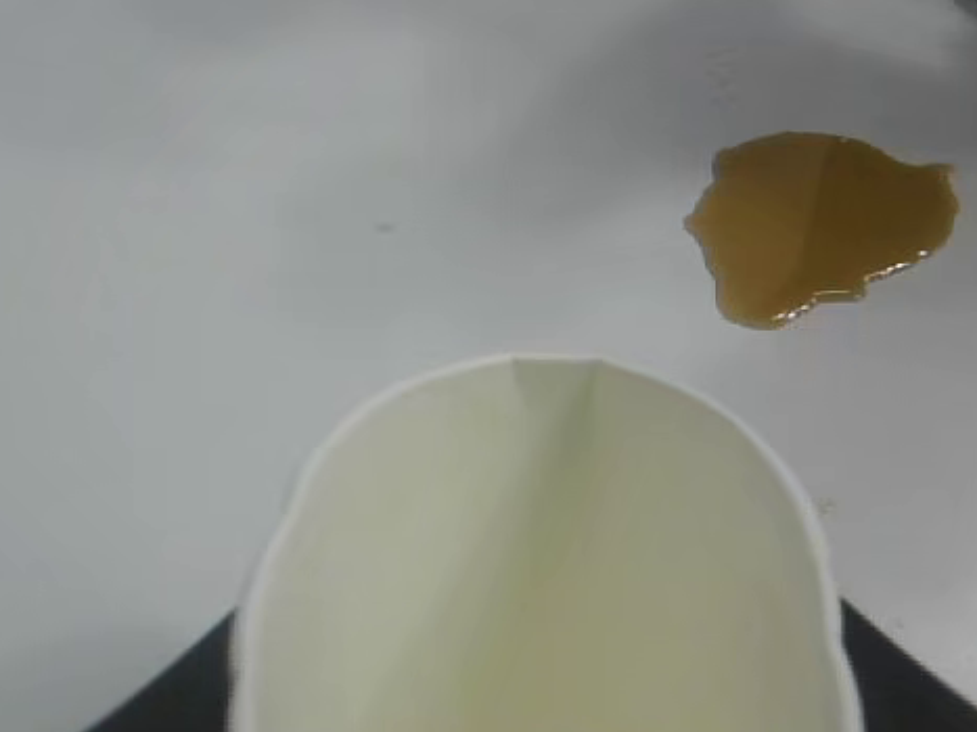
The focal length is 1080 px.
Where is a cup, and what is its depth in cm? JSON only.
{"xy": [542, 680], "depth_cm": 16.7}
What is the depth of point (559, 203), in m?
0.248
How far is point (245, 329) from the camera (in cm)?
22.5
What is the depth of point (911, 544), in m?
0.199
